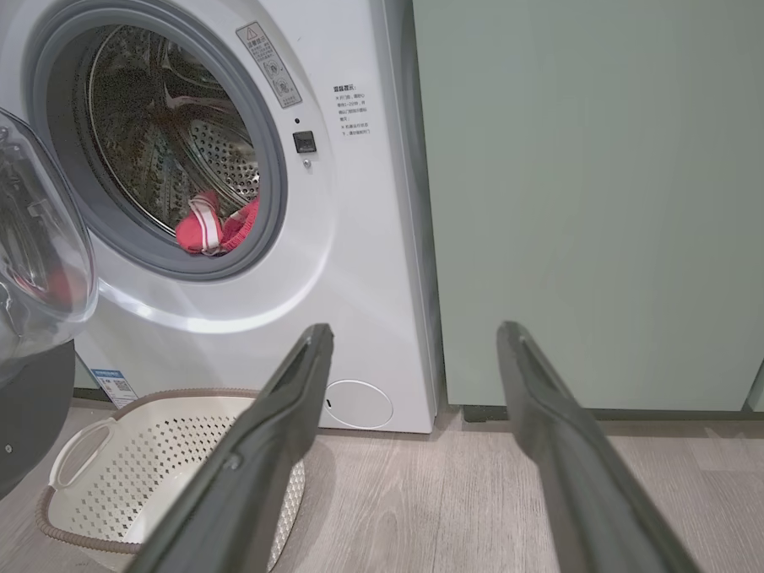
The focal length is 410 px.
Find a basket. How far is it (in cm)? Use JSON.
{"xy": [150, 463], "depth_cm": 68.3}
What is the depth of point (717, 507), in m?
0.57
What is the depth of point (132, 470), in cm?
65.1
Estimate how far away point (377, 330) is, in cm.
58.9
